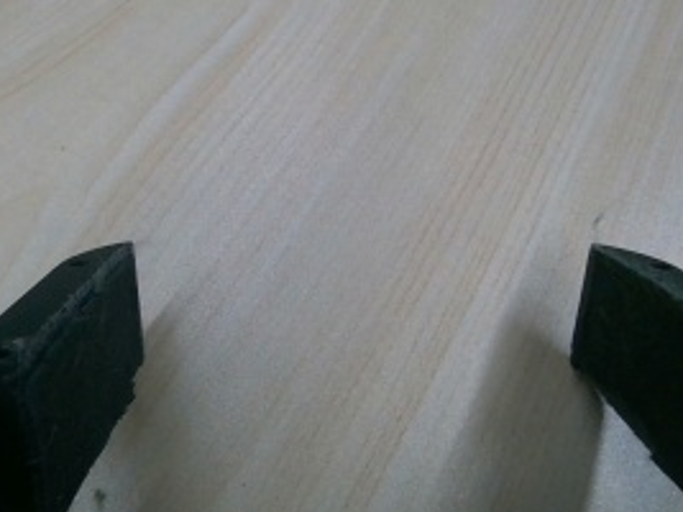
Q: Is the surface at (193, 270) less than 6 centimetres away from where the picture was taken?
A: No.
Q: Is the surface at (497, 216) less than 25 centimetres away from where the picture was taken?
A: Yes.
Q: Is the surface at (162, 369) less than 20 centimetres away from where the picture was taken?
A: Yes.
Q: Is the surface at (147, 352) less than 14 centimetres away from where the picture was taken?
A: Yes.
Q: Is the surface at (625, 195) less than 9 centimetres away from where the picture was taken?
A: No.
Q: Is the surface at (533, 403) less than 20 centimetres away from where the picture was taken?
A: Yes.
